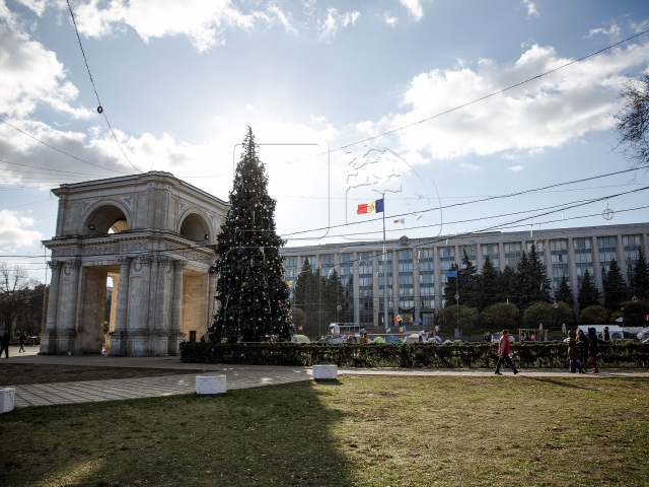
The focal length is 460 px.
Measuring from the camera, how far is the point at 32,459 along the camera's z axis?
22.9 ft

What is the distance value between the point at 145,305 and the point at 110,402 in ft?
89.9

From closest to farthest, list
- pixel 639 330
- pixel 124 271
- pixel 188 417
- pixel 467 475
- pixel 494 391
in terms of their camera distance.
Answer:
pixel 467 475
pixel 188 417
pixel 494 391
pixel 124 271
pixel 639 330

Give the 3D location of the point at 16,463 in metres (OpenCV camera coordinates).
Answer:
(-4.44, 3.17, 6.77)

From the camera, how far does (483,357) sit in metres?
21.9

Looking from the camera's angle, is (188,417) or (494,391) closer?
(188,417)

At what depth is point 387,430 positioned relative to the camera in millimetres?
8595

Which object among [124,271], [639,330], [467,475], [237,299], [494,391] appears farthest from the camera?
[639,330]

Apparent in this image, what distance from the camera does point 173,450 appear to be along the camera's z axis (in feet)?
24.5

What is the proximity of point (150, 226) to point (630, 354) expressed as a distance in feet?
113

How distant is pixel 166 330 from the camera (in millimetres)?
38391

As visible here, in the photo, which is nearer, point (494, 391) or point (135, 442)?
point (135, 442)

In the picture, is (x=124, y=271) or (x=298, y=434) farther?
(x=124, y=271)

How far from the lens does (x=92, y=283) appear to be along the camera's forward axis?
42.6 metres

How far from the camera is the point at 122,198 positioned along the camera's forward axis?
134ft

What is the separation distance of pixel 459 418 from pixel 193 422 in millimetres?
5534

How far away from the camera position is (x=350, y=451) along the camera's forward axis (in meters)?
7.20

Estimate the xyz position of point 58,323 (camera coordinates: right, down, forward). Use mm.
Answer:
(-23163, 6932, 40718)

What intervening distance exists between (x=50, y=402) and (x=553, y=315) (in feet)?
223

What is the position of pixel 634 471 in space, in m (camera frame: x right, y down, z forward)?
(4.12, 3.03, 6.07)

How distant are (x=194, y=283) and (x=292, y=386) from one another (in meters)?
32.9

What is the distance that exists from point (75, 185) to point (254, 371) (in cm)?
3030

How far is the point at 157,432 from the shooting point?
8696mm
